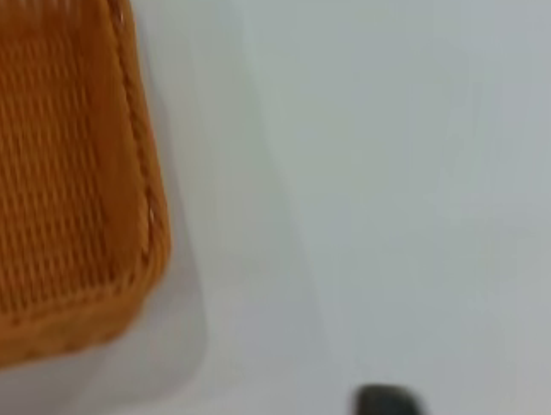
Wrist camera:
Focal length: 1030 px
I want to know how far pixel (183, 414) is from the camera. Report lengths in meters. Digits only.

0.505

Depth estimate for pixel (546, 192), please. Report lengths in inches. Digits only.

22.4

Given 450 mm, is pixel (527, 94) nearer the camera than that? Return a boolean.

False

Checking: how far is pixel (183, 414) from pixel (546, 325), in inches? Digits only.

7.3

